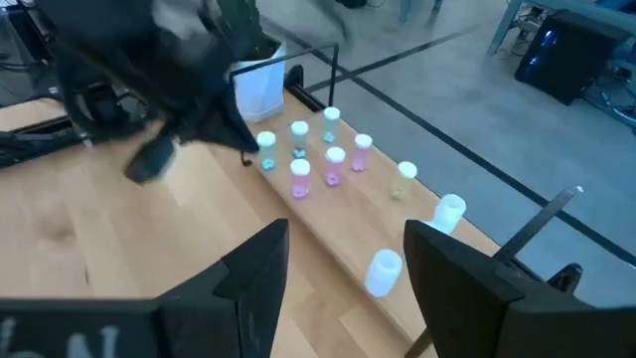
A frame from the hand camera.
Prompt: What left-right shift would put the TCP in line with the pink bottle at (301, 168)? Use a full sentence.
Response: To be in line with the pink bottle at (301, 168), the fingertips should slide 0.033 m left.

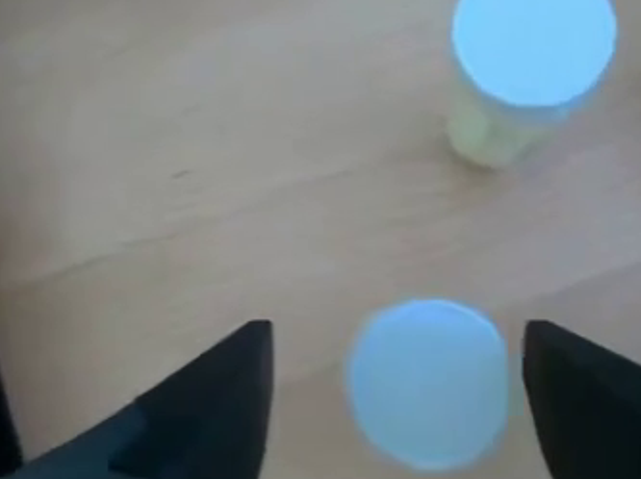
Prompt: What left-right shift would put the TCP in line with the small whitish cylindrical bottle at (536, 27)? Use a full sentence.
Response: To be in line with the small whitish cylindrical bottle at (536, 27), the fingertips should slide 0.019 m right.

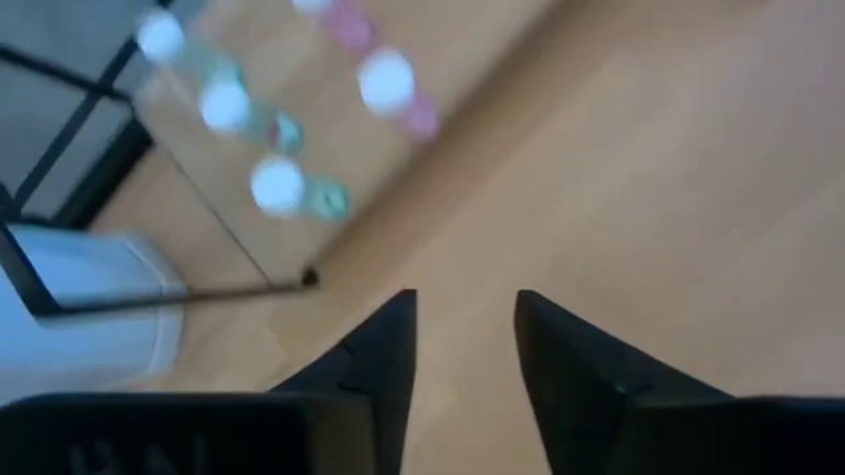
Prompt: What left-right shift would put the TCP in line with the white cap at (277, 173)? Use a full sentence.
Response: To be in line with the white cap at (277, 173), the fingertips should slide 0.086 m left.

